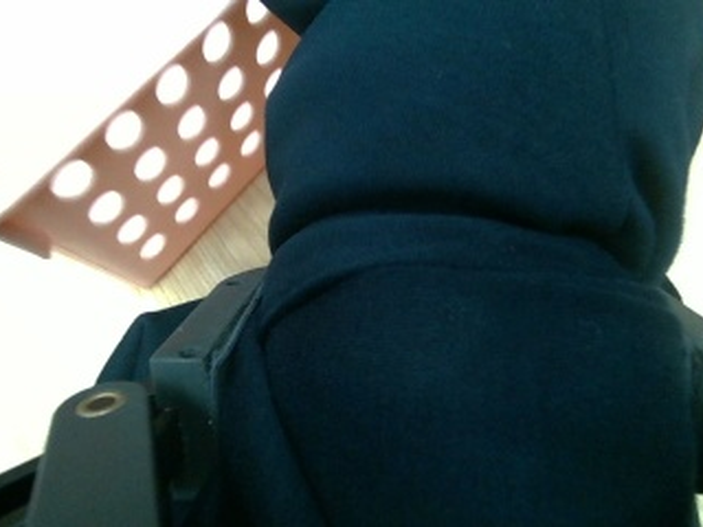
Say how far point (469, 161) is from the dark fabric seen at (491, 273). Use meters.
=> 0.015 meters.
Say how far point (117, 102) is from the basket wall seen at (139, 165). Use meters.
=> 0.026 meters.
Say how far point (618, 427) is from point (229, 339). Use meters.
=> 0.054 meters.
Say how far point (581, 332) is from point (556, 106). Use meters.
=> 0.029 meters.
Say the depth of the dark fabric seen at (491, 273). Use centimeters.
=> 5.7 centimeters.
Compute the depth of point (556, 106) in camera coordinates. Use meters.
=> 0.060 meters.
